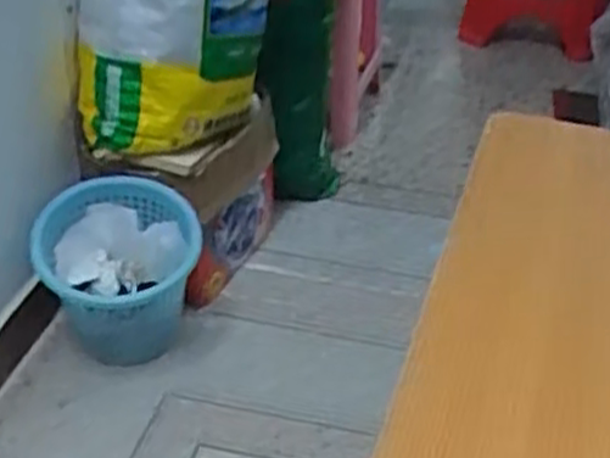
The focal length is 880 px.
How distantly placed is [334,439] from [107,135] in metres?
0.690

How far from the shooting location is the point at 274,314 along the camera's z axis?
73.62 inches

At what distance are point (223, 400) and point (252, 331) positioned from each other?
23.9cm

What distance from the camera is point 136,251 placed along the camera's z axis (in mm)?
1583

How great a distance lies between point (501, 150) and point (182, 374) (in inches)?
45.29

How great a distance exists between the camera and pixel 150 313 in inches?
58.46

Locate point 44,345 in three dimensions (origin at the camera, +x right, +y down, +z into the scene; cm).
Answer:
(-49.0, 21.9, 166.8)

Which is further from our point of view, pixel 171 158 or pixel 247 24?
pixel 247 24

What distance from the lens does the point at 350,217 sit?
7.969 feet

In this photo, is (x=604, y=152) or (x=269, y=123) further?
(x=269, y=123)

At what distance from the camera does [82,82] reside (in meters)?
1.623

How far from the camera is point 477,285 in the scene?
0.592 metres

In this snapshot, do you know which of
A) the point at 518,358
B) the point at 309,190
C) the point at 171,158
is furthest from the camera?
the point at 309,190

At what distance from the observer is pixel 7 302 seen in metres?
1.535

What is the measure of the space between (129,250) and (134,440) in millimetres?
335

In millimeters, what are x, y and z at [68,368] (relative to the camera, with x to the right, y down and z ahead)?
(-444, 262, 1666)

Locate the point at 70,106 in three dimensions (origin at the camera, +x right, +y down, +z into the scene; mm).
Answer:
(-436, -227, 1658)

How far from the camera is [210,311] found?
72.98 inches

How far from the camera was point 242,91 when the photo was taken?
72.13 inches

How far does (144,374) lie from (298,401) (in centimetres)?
29.8

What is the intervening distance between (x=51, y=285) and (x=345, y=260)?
92.4 centimetres

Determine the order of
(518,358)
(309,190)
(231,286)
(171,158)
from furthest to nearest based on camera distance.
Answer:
(309,190) > (231,286) > (171,158) > (518,358)

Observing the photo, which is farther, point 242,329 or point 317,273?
point 317,273
